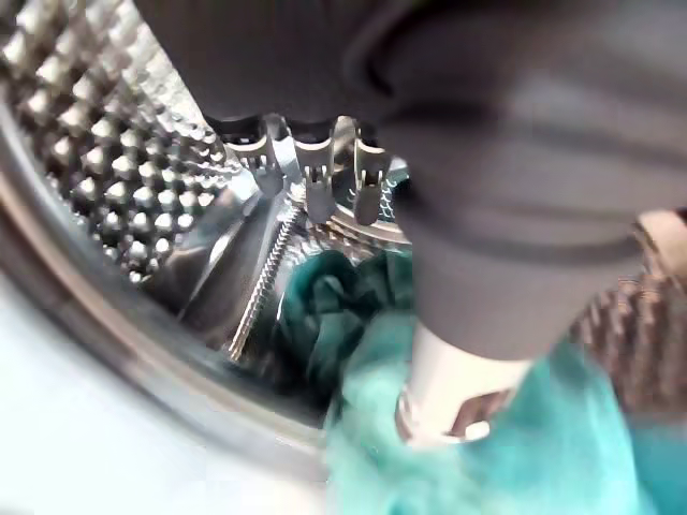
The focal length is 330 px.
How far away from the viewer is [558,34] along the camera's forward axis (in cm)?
4.0

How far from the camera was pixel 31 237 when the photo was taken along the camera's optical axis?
0.126 metres

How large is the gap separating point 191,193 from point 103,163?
0.259 ft

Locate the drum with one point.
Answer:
[119,149]

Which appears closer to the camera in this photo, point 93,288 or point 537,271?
point 537,271

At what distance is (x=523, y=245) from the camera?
0.192ft

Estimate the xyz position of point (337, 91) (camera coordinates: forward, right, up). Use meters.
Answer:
(0.070, -0.003, 0.038)

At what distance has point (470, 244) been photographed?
62 millimetres

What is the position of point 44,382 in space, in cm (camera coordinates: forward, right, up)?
(13.1, -11.9, -4.2)

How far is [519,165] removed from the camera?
4.9cm

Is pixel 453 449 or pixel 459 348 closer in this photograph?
pixel 459 348

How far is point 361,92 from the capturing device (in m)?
0.068

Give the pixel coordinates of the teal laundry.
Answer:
[344,321]

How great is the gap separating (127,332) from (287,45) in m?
0.128

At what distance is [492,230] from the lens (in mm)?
58

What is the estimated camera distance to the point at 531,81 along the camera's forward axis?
0.142ft

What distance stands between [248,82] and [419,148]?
0.137 ft

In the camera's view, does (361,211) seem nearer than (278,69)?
No

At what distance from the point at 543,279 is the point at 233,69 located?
75 millimetres
